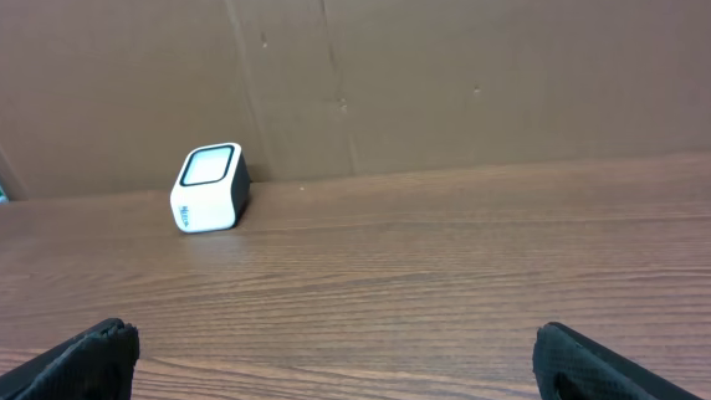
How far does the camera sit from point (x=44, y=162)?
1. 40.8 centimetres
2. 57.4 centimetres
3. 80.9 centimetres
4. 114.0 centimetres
3

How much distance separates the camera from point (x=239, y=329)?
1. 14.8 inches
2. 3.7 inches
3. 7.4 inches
1

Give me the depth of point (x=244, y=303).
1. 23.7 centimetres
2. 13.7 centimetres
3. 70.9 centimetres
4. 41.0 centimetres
4

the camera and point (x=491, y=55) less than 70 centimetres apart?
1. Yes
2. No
1

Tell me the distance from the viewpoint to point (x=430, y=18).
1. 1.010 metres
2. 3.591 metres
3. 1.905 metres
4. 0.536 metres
4

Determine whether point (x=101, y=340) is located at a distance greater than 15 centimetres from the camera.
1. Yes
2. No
2

